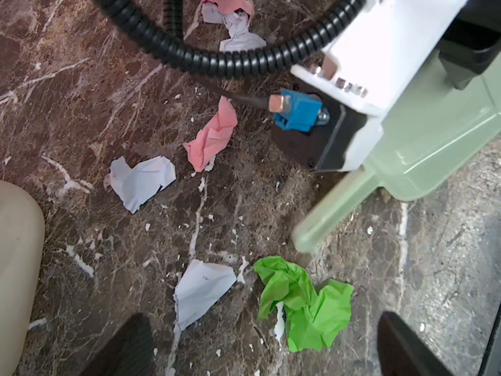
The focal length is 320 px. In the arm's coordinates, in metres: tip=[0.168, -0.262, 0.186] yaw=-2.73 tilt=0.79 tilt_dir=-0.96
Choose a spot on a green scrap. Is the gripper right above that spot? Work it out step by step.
Green scrap: pixel (317, 314)
Going straight down, the gripper lands at: (298, 283)
Gap right in the picture ≈ 0.013 m
Gap up in the picture ≈ -0.020 m
Picture right, in the arm's axes = (cos(yaw), sin(yaw)) = (cos(-2.73), sin(-2.73)) = (-0.916, -0.400)
Picture up, in the arm's axes = (-sin(yaw), cos(yaw)) = (0.400, -0.916)
Move = gap right * picture right + gap up * picture up = 0.013 * (-0.916, -0.400) + (-0.020) * (0.400, -0.916) = (-0.020, 0.013) m
Target = tip + move = (0.168, -0.262) + (-0.020, 0.013) = (0.148, -0.249) m
Distance to move = sqrt((-0.020)^2 + 0.013^2) = 0.024 m
Lined up (within 0.02 m)? 0.024 >= 0.02, so no
